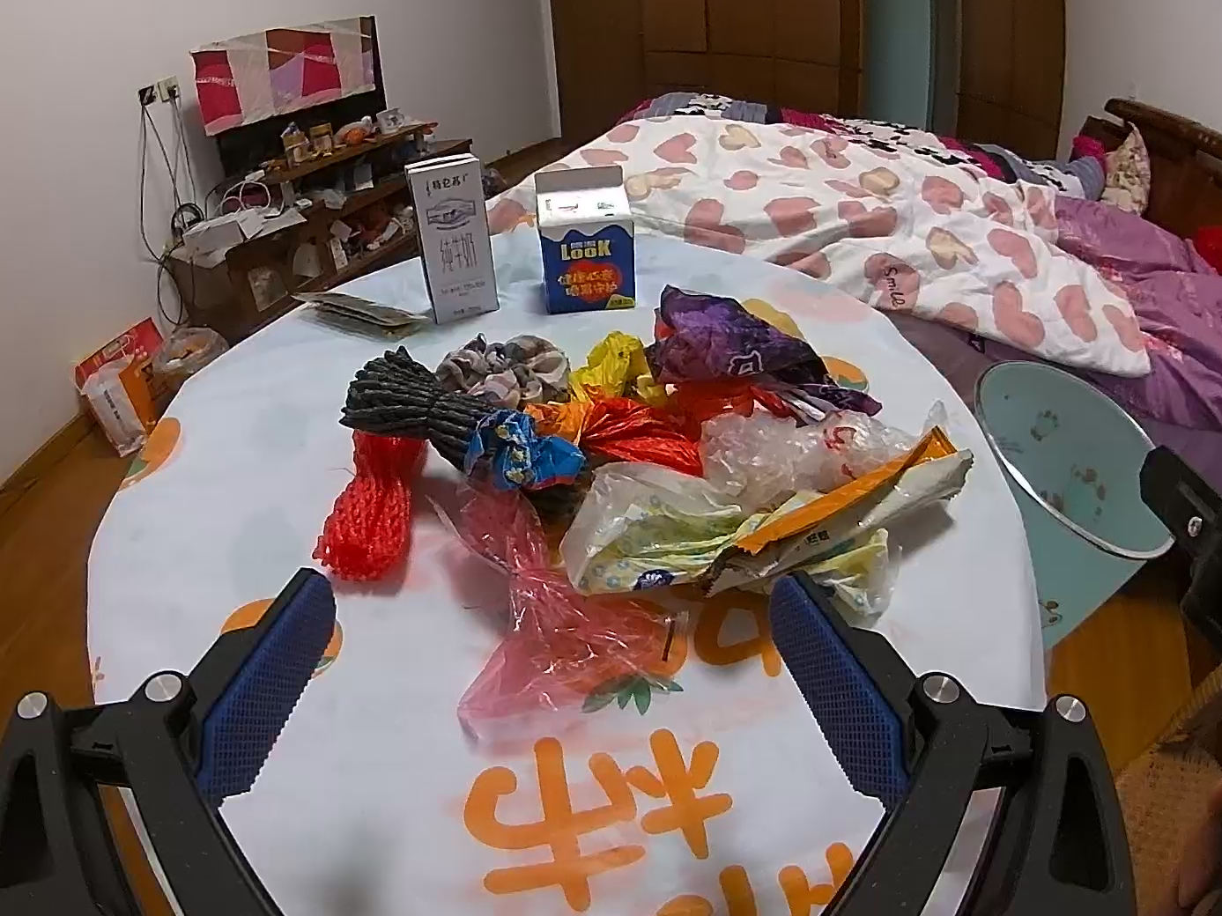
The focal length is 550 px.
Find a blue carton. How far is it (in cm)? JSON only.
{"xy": [581, 209], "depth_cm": 39.1}
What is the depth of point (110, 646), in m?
0.197
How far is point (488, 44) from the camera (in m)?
2.916
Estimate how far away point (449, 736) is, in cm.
17.5
